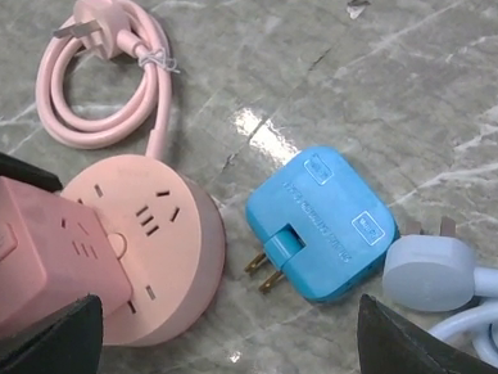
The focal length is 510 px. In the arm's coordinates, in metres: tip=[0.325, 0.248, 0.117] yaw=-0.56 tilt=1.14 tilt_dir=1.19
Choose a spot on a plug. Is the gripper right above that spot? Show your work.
Plug: at (325, 229)
Going straight down, the gripper lands at: (315, 331)
Error right in the image: about 0.010 m
Error up in the image: about 0.045 m
Image right, in the arm's axes = (cos(yaw), sin(yaw)) = (cos(-0.56), sin(-0.56)) = (0.847, -0.531)
Image up, in the arm's axes = (-sin(yaw), cos(yaw)) = (0.531, 0.847)
Move = error right * image right + error up * image up = 0.010 * (0.847, -0.531) + 0.045 * (0.531, 0.847) = (0.032, 0.033) m
Goal = tip + move = (0.325, 0.248) + (0.032, 0.033) = (0.357, 0.281) m
Distance to move = sqrt(0.032^2 + 0.033^2) = 0.046 m
Lined up (within 0.02 m)? 0.046 >= 0.02, so no
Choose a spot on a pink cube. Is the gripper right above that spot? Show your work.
Pink cube: at (22, 252)
Going straight down, the gripper lands at: (315, 331)
Error right in the image: about -0.097 m
Error up in the image: about 0.027 m
Image right, in the arm's axes = (cos(yaw), sin(yaw)) = (cos(-0.56), sin(-0.56)) = (0.847, -0.531)
Image up, in the arm's axes = (-sin(yaw), cos(yaw)) = (0.531, 0.847)
Move = error right * image right + error up * image up = -0.097 * (0.847, -0.531) + 0.027 * (0.531, 0.847) = (-0.068, 0.074) m
Goal = tip + move = (0.325, 0.248) + (-0.068, 0.074) = (0.257, 0.322) m
Distance to move = sqrt((-0.068)^2 + 0.074^2) = 0.100 m
Lined up (within 0.02 m)? 0.100 >= 0.02, so no
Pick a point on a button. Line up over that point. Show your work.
Button: at (1, 237)
Going straight down, the gripper lands at: (315, 331)
Error right in the image: about -0.109 m
Error up in the image: about 0.035 m
Image right, in the arm's axes = (cos(yaw), sin(yaw)) = (cos(-0.56), sin(-0.56)) = (0.847, -0.531)
Image up, in the arm's axes = (-sin(yaw), cos(yaw)) = (0.531, 0.847)
Move = error right * image right + error up * image up = -0.109 * (0.847, -0.531) + 0.035 * (0.531, 0.847) = (-0.074, 0.088) m
Goal = tip + move = (0.325, 0.248) + (-0.074, 0.088) = (0.251, 0.336) m
Distance to move = sqrt((-0.074)^2 + 0.088^2) = 0.115 m
Lined up already (within 0.02 m)? 0.115 >= 0.02, so no
